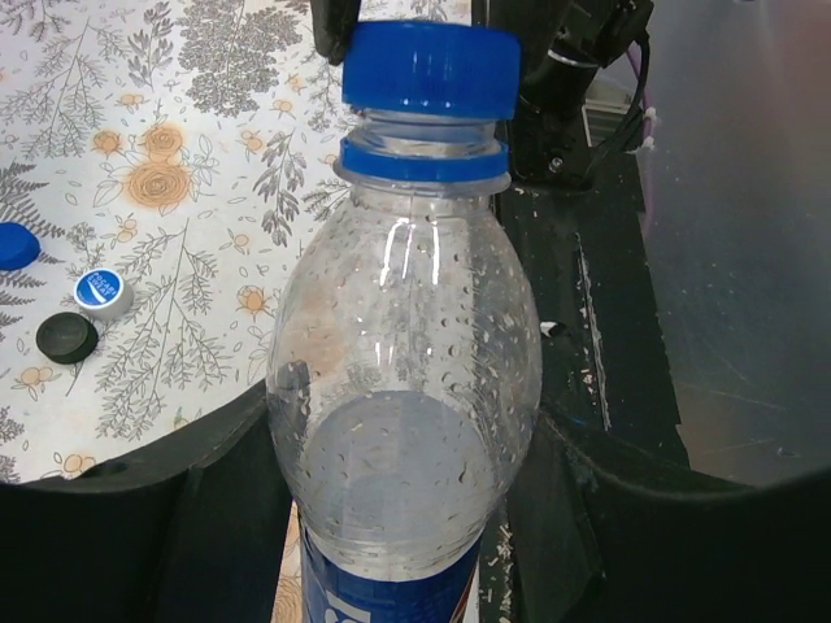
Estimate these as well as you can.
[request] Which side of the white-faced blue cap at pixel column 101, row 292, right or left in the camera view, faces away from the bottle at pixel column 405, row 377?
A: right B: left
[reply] B
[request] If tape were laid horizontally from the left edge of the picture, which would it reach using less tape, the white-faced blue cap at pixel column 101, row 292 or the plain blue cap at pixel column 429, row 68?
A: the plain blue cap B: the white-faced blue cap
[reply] B
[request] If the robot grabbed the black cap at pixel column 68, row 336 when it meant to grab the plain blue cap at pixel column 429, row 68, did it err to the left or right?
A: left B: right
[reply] A
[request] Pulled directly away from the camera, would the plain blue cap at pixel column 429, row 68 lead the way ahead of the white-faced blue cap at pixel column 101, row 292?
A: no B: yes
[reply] A
